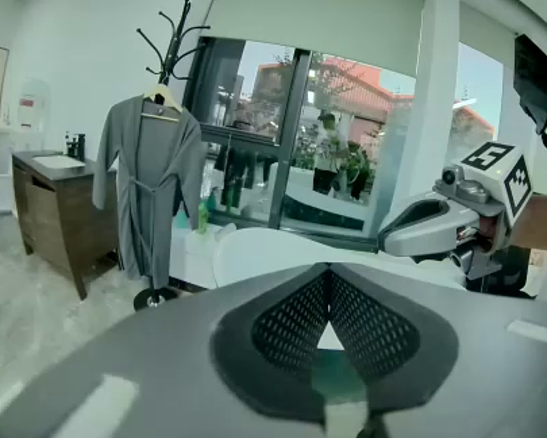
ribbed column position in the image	Not in this picture.
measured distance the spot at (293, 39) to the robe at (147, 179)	117 centimeters.
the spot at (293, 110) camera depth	118 centimeters.
